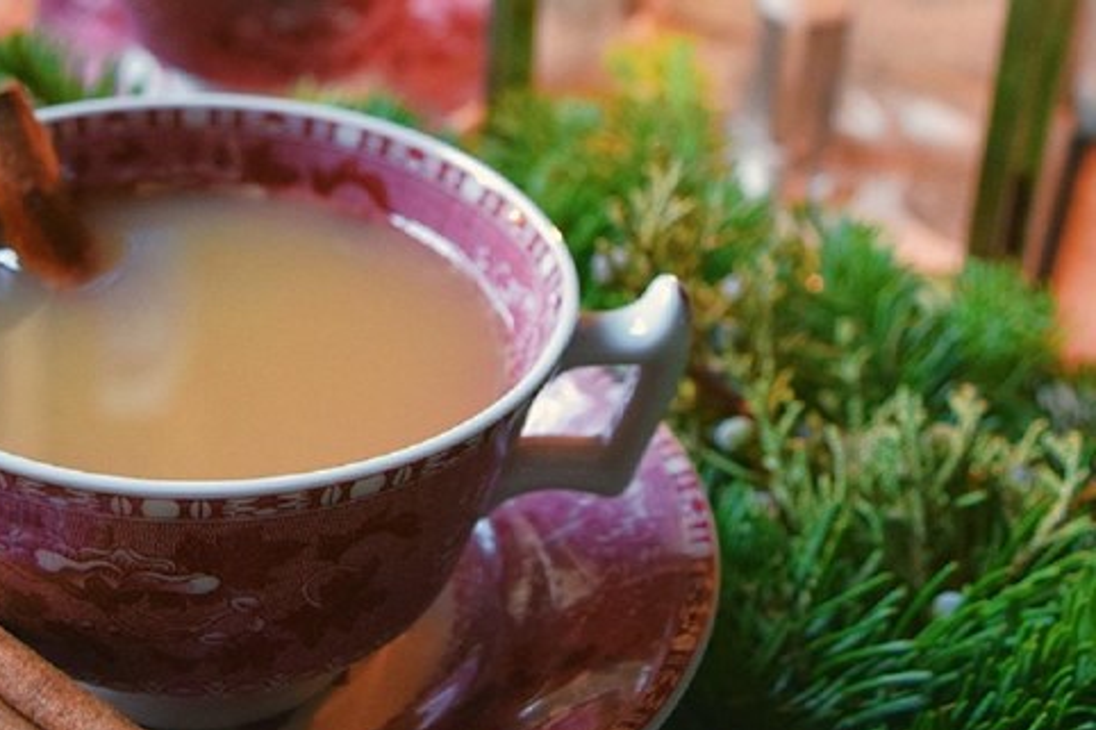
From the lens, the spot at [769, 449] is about 41.1 centimetres away.
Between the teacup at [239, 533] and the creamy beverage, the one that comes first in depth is the teacup.
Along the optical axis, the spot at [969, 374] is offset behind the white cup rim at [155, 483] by 13.4 centimetres.
